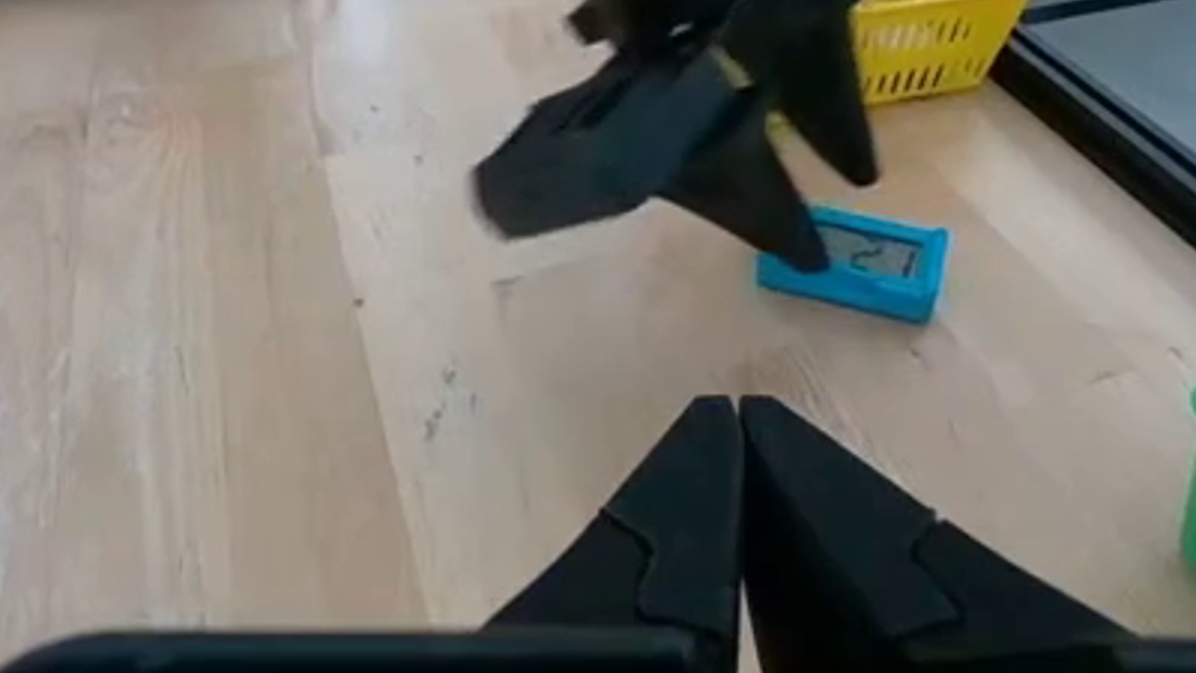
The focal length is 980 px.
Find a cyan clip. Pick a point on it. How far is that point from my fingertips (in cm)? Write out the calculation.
Where the fingertips would meet: at (735, 431), depth: about 10.9 cm
Cyan clip: at (856, 261), depth: about 33.8 cm
Ahead = object depth - fingertip depth = 33.8 - 10.9 = 22.9 cm
Right of the fingertips: about 6.4 cm
Down from the fingertips: about -2.0 cm
Distance = sqrt(ahead^2 + right^2 + down^2) = sqrt(22.9^2 + 6.4^2 + (-2.0)^2) = 23.9 cm
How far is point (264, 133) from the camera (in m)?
0.419
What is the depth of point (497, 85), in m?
0.448
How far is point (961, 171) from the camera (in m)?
0.400
